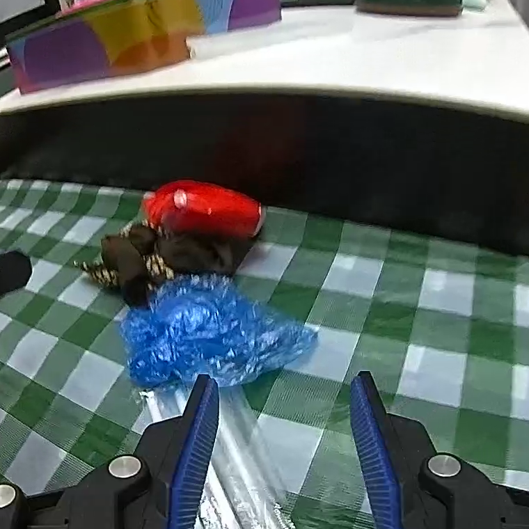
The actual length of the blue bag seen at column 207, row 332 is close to 10 centimeters.
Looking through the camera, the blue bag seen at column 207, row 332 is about 20 centimeters away.
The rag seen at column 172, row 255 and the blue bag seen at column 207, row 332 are 6 centimeters apart.
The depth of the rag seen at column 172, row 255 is 24 centimeters.
